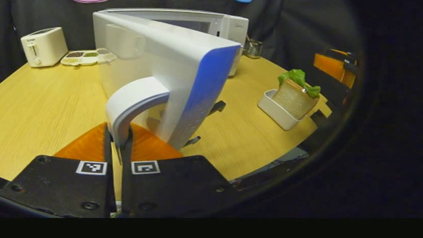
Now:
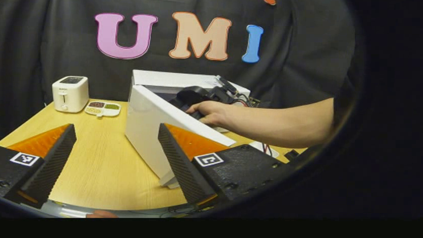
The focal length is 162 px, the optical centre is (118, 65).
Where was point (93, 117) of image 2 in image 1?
[70, 68]
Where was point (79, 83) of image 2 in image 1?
[49, 32]
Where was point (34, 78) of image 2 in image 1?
[9, 40]
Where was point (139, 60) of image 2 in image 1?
[115, 1]
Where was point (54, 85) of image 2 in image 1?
[23, 38]
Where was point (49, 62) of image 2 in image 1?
[21, 21]
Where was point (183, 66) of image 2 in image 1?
[166, 4]
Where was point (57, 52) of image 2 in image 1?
[27, 9]
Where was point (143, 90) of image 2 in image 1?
[103, 13]
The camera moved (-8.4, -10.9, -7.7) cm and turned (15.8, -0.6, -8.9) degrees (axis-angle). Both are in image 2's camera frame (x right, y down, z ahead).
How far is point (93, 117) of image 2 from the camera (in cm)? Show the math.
Match in image 1: (70, 68)
Lens distortion: too large to triangulate
Depth ≈ 64.6 cm
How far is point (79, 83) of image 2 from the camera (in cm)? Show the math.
Match in image 1: (49, 32)
Lens distortion: too large to triangulate
Depth ≈ 66.6 cm
